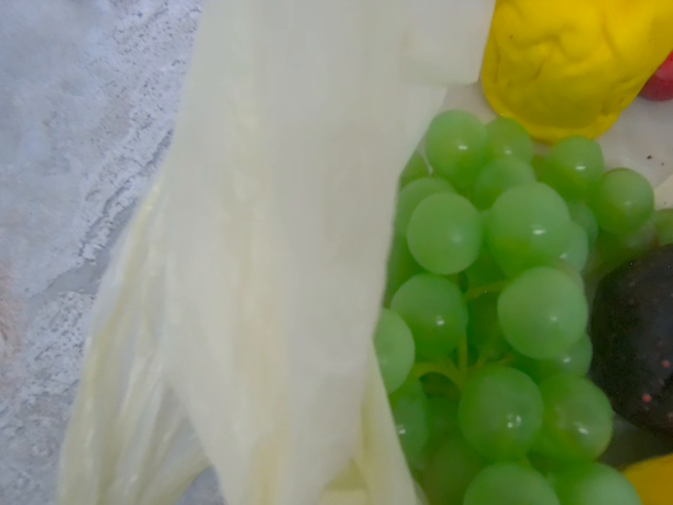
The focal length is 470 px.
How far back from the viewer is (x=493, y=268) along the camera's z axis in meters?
0.107

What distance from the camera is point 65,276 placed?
0.181 metres

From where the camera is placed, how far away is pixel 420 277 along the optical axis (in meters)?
0.109

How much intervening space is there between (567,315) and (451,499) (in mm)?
45

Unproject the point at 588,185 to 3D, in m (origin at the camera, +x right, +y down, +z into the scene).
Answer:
(0.075, -0.019, 0.130)

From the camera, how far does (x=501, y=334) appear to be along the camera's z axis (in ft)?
0.339

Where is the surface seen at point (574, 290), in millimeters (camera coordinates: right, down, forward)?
(48, 7, 88)

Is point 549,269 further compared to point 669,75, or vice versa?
point 669,75

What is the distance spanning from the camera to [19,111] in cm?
21.0

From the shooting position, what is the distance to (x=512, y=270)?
0.100m

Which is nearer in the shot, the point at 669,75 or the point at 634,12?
the point at 634,12

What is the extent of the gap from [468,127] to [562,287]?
58 mm

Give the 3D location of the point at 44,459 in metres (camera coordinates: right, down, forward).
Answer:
(-0.086, 0.059, 0.157)

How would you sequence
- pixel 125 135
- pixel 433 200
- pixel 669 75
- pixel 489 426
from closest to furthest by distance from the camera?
pixel 489 426
pixel 433 200
pixel 669 75
pixel 125 135

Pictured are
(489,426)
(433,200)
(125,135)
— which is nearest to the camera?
(489,426)

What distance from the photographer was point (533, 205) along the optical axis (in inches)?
3.86

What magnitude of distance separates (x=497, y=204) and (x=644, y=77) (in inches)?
3.10

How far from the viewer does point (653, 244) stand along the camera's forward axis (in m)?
0.129

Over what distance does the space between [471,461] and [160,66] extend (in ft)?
0.621

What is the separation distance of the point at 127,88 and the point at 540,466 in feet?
0.654

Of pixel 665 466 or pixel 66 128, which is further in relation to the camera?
pixel 66 128

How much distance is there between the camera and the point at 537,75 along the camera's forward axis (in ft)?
0.477

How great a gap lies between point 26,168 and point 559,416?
0.659 feet
